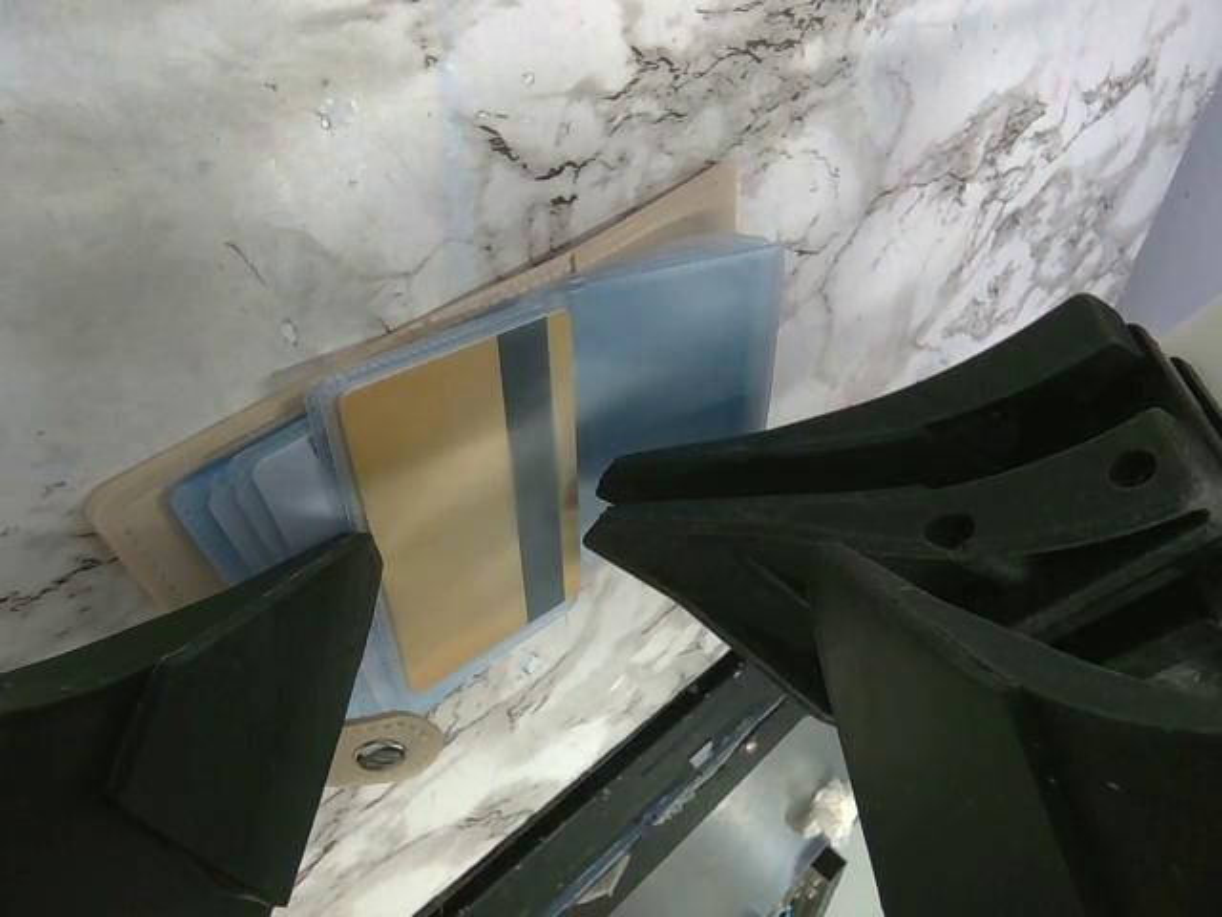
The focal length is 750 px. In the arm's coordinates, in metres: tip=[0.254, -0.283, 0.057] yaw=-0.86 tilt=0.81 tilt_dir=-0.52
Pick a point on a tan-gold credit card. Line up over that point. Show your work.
Tan-gold credit card: at (461, 440)
Where the gripper would land: (491, 495)
Offset right in the image ≈ -0.005 m
Offset up in the image ≈ 0.017 m
Image right, in the arm's axes = (cos(yaw), sin(yaw)) = (cos(-0.86), sin(-0.86)) = (0.652, -0.758)
Image up, in the arm's axes = (-sin(yaw), cos(yaw)) = (0.758, 0.652)
Move = offset right · image right + offset up · image up = -0.005 · (0.652, -0.758) + 0.017 · (0.758, 0.652) = (0.010, 0.015) m
New position = tip + move = (0.254, -0.283) + (0.010, 0.015) = (0.264, -0.268) m
Length of the move = √(0.010² + 0.015²) = 0.018 m
Lined up already (within 0.02 m)? 0.018 < 0.02, so yes
